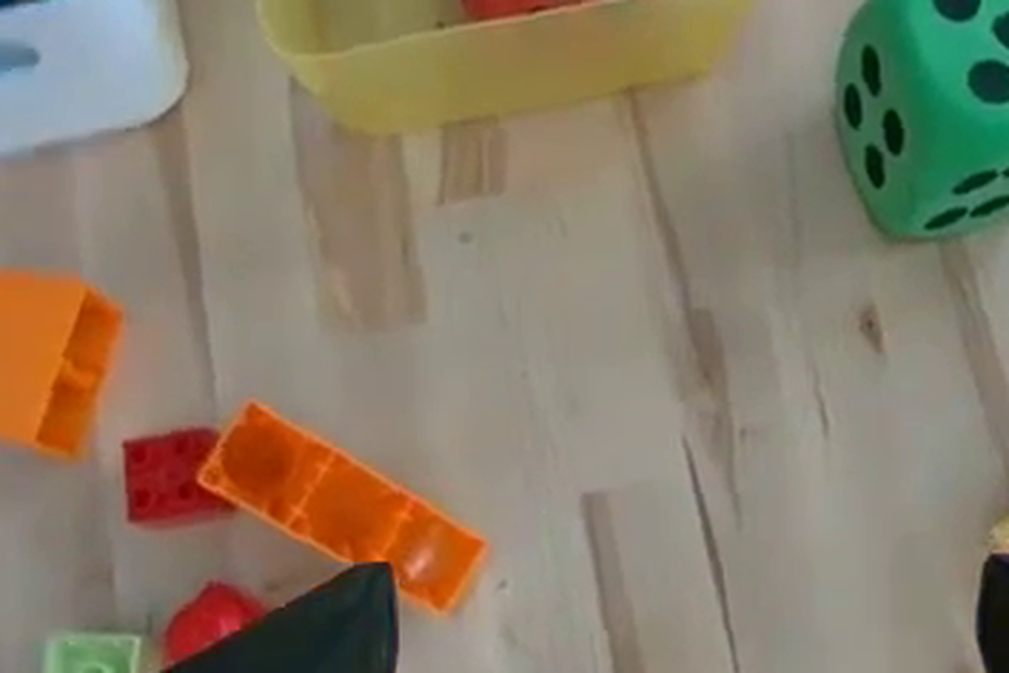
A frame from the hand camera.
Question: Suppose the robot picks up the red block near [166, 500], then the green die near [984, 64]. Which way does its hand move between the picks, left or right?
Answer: Right

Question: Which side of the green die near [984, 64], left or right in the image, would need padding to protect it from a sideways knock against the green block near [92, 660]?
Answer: Left

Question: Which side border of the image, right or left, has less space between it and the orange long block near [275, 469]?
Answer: Left

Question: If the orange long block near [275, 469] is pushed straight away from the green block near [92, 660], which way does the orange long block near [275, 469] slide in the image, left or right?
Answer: Right

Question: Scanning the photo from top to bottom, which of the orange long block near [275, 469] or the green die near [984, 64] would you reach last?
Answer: The orange long block

